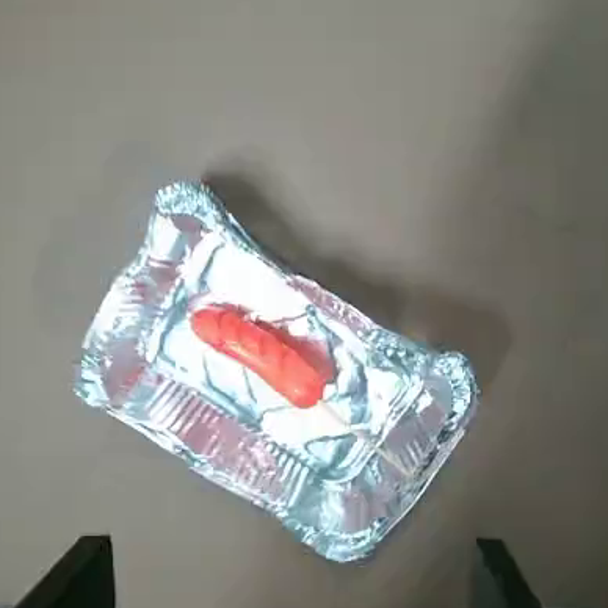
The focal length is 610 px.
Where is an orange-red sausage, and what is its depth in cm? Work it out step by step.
Position in the image: (226, 329)
Edge pixels: (202, 309), (322, 394)
Size in pixels = sqrt((322 - 202)^2 + (394 - 309)^2) = 147 px
True size ≈ 9.6 cm
Depth = focal length * true size / size in pixels = 610 * 9.6 / 147 = 39.8 cm
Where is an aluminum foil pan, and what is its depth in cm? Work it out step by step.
Position in the image: (337, 467)
Edge pixels: (118, 276), (430, 480)
Size in pixels = sqrt((430 - 118)^2 + (480 - 276)^2) = 373 px
True size ≈ 23.2 cm
Depth = focal length * true size / size in pixels = 610 * 23.2 / 373 = 37.9 cm
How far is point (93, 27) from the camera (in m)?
0.376
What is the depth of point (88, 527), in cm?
46.9
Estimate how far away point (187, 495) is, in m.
0.452
